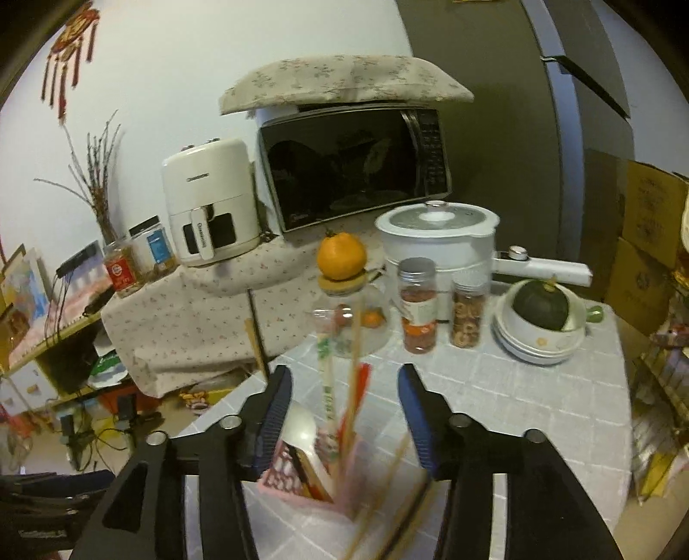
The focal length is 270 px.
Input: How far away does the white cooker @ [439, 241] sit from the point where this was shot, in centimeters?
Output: 38.1 centimeters
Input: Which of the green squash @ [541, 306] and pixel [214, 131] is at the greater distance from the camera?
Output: Pixel [214, 131]
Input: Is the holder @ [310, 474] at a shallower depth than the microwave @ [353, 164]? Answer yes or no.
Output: Yes
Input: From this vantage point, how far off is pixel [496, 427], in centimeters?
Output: 27.2 centimeters
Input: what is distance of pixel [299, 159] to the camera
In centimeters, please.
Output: 48.6 centimeters
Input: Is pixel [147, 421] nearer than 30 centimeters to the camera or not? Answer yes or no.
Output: No
